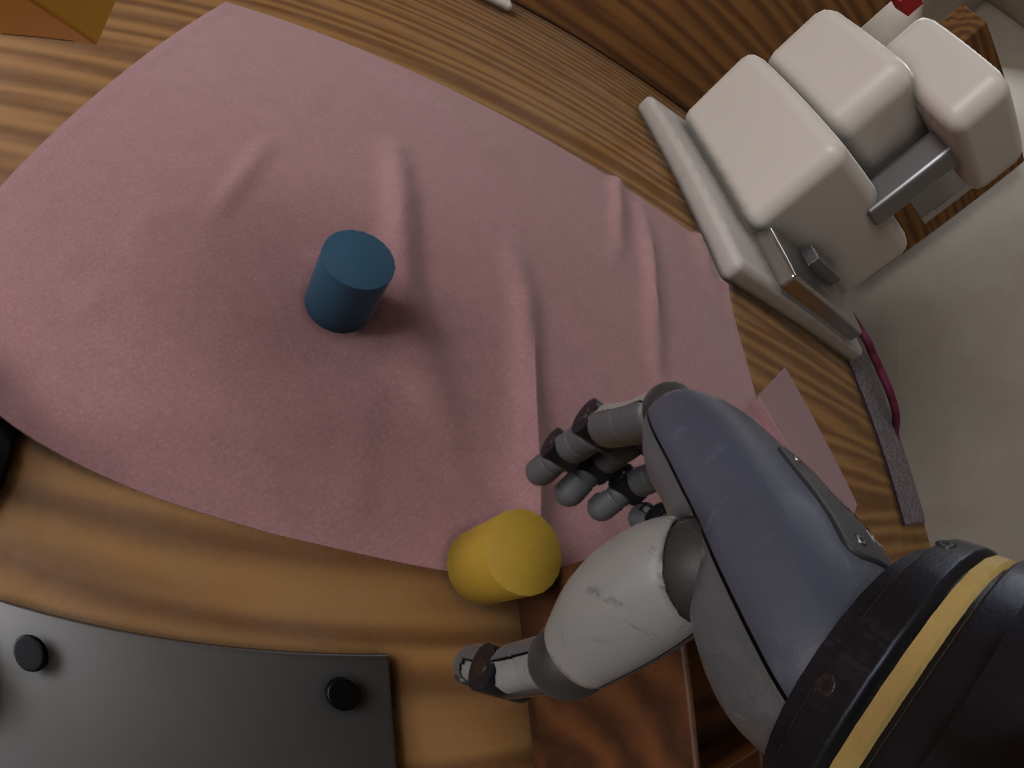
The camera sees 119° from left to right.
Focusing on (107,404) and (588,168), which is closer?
(107,404)

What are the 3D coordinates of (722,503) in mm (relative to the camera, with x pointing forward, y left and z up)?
(87, -41, -23)

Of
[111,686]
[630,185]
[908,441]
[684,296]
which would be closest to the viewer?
[111,686]

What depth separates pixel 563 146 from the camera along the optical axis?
25.79 inches

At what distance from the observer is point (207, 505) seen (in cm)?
22.3

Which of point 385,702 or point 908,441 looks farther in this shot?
point 908,441

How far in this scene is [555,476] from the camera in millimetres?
206

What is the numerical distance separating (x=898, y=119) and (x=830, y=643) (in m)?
1.02

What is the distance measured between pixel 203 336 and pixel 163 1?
51.9 cm

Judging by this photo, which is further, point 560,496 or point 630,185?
point 630,185

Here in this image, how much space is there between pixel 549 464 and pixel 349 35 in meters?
0.64

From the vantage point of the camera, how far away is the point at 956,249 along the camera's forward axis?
5.826 feet

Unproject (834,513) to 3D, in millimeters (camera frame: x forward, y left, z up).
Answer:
(77, -61, -24)

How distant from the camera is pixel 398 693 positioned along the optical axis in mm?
231

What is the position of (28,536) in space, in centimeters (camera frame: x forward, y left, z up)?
(15.6, 24.7, -7.8)

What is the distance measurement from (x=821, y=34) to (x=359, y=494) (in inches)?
44.26

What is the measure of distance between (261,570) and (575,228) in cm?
47.7

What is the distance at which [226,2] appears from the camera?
42.4 centimetres

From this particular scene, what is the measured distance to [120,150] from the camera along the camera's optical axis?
27.3cm

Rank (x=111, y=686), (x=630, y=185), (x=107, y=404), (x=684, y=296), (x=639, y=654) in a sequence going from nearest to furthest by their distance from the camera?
(x=639, y=654), (x=111, y=686), (x=107, y=404), (x=684, y=296), (x=630, y=185)

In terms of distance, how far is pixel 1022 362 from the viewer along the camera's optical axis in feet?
4.67

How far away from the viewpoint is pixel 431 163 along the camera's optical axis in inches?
18.31

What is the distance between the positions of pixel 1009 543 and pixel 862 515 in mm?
1857
